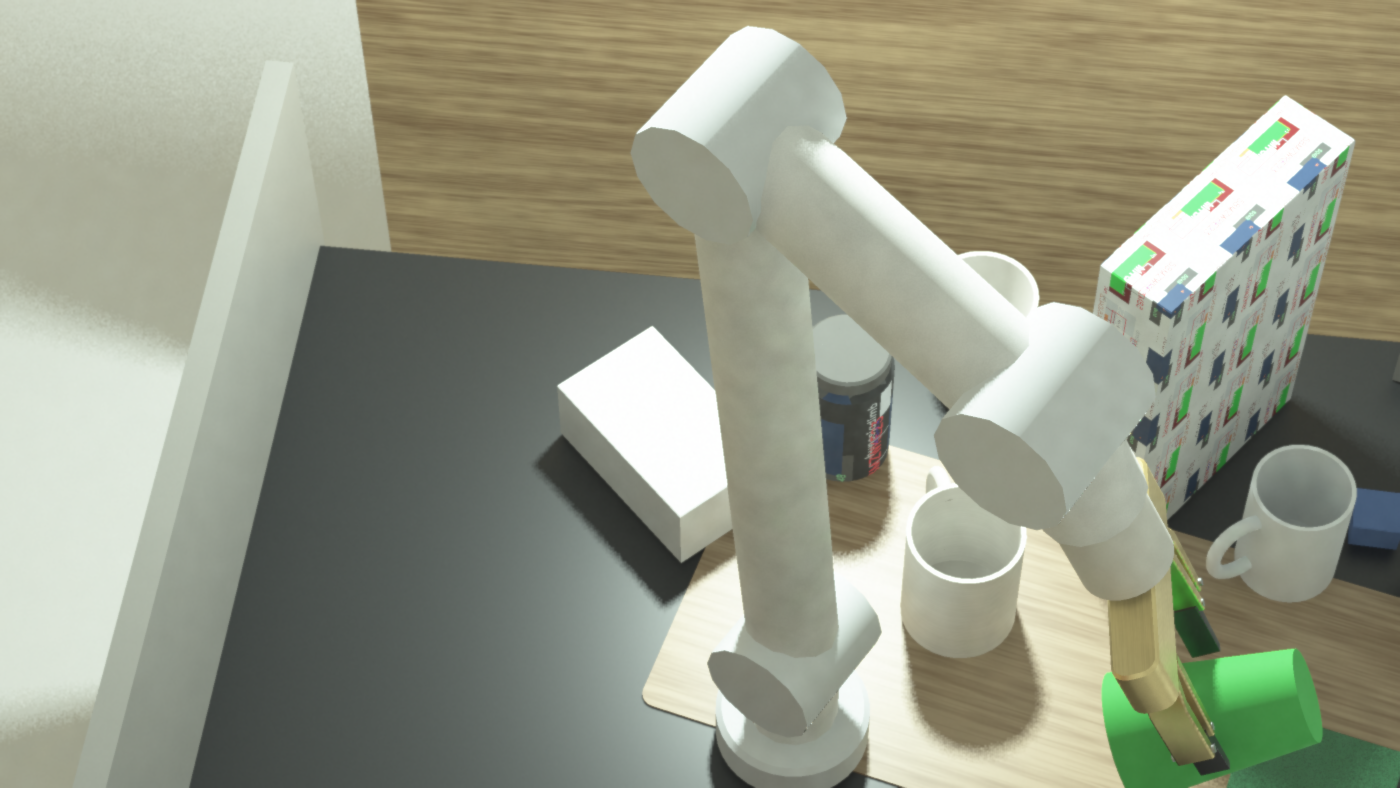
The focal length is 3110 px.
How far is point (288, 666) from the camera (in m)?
2.14
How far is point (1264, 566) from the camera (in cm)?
214.1
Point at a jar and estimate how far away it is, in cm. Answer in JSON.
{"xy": [852, 398], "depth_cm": 214.1}
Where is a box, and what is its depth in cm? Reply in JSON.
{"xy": [652, 439], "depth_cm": 217.7}
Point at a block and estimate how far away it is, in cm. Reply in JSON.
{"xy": [1375, 519], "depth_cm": 217.9}
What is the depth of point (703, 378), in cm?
228.2
